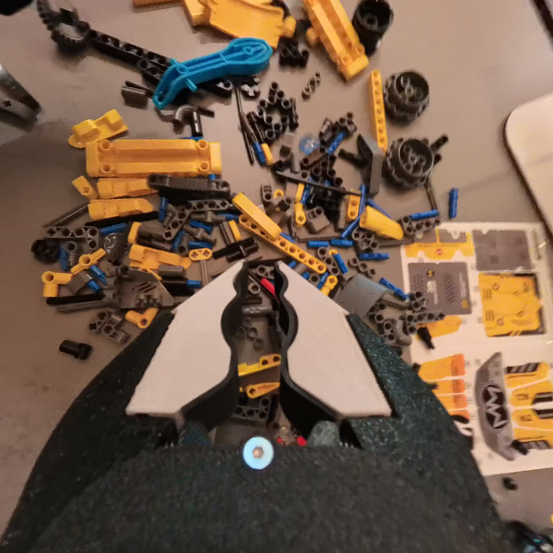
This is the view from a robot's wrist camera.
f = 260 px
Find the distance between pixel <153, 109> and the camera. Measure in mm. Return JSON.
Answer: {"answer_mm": 190}
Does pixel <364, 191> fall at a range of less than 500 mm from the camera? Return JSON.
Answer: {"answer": true}
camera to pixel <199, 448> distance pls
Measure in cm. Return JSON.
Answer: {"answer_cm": 5.0}
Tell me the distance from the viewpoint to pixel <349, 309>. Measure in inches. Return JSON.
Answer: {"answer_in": 7.0}
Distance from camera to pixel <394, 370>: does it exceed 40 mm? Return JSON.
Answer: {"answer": true}
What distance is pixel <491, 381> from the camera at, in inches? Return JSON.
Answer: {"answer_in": 8.0}
